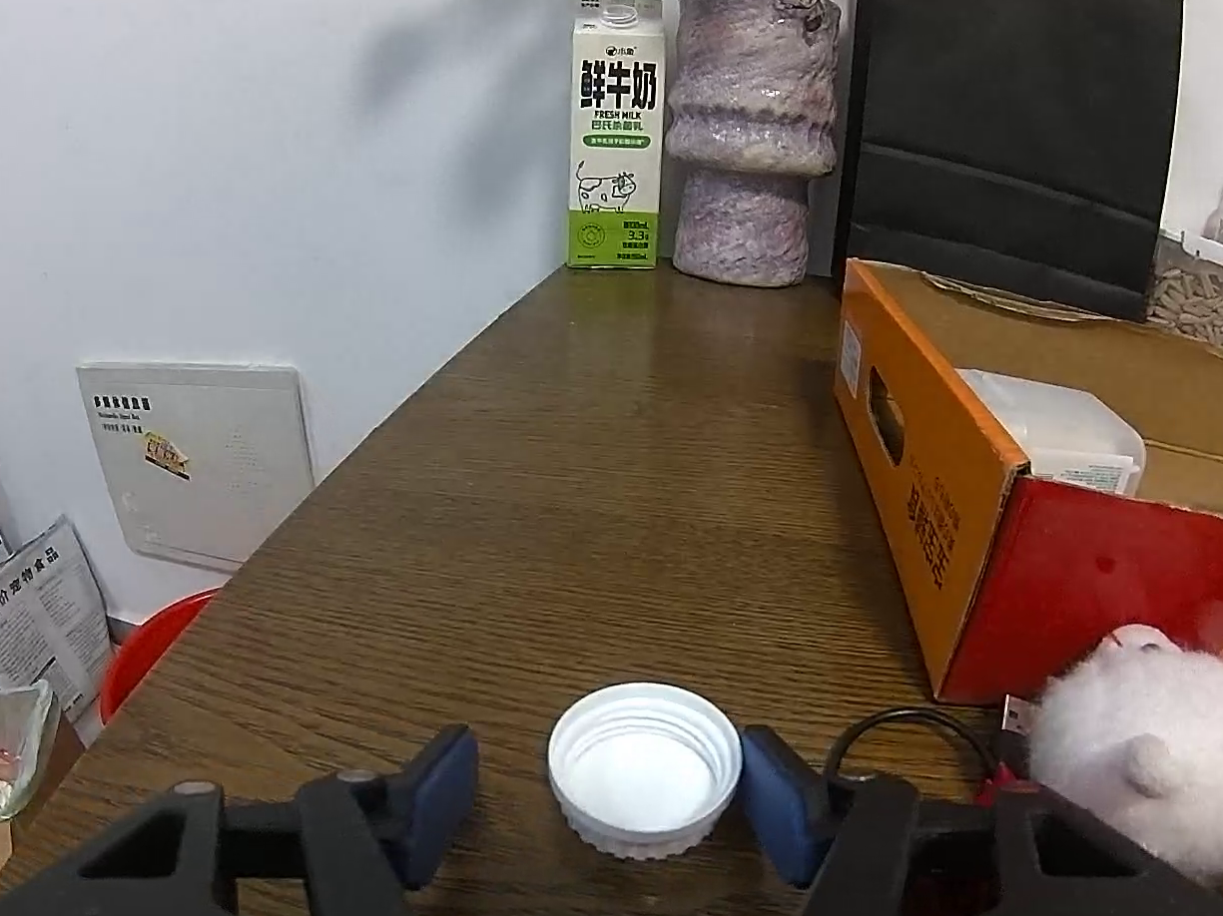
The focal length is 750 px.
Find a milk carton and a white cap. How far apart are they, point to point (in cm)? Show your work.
Milk carton: at (618, 37), depth ≈ 47.2 cm
White cap: at (646, 762), depth ≈ 14.6 cm
Difference in the image plane ≈ 44.2 cm
Depth difference = 47.2 − 14.6 = 32.6 cm
Straight-line distance = √(difference in the image plane² + depth difference²) = √(44.2² + 32.6²) = 54.9 cm
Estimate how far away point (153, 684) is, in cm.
18.5
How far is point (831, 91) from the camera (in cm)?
47.0
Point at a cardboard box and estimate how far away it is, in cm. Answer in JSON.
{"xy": [1017, 569], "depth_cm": 15.7}
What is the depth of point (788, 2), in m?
0.408
